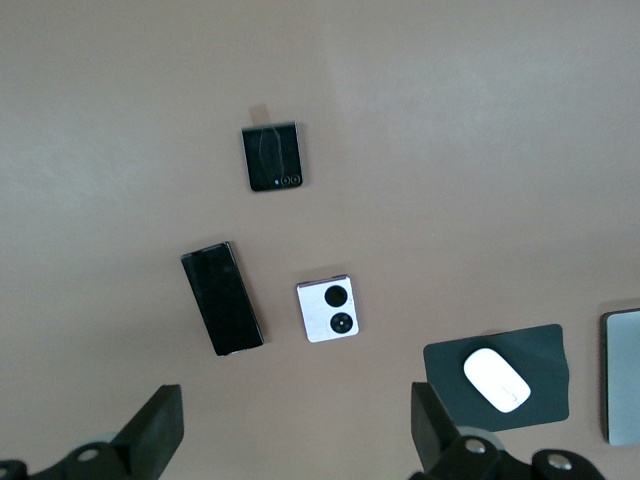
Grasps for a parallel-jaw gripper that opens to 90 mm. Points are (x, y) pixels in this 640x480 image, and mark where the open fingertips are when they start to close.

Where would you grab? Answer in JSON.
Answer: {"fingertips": [[472, 392], [512, 358]]}

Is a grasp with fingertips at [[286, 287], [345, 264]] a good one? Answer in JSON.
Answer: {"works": false, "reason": "slips"}

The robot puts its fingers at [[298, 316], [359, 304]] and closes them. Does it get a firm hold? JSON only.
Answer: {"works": true}

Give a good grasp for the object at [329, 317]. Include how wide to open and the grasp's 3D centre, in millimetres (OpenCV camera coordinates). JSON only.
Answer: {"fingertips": [[297, 314], [359, 302]], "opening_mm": 90, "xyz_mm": [7, 90, 548]}

